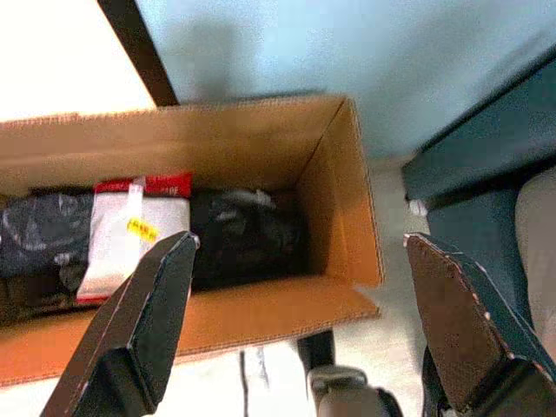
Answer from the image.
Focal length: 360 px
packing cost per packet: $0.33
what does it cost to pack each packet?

$0.33 per packet

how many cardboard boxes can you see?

there's one cardboard box.

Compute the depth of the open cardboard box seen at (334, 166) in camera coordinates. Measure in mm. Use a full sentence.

In this image, the depth of the open cardboard box seen at (334, 166) is roughly 408 mm.

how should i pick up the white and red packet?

grip it gently so it doesn't tear

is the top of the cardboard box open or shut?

it's open, so you can see inside.

